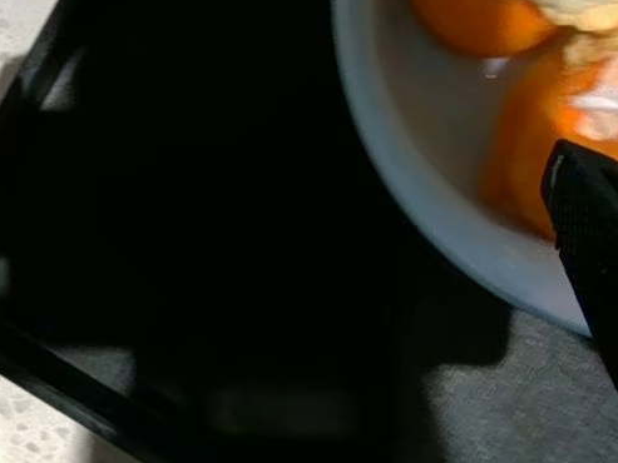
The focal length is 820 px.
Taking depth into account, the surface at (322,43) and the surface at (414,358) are 7.6 centimetres apart.
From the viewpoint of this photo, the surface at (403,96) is 16.7 centimetres away.
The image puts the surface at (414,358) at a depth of 19.7 centimetres.
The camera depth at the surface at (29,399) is 20.1 centimetres.
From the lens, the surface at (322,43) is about 18.0 centimetres away.
